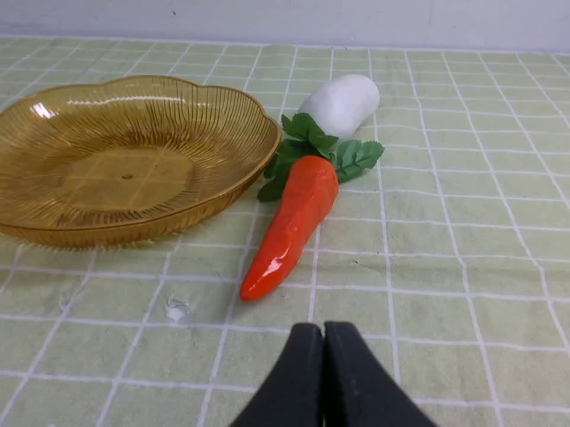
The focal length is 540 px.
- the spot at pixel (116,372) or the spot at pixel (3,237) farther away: the spot at pixel (3,237)
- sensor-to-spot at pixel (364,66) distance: 69.4 centimetres
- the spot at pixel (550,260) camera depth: 36.7 centimetres
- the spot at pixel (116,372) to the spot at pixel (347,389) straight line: 23.7 centimetres
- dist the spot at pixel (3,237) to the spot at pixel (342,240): 24.0 centimetres
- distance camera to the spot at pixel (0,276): 35.5 centimetres
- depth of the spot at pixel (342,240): 38.8 centimetres
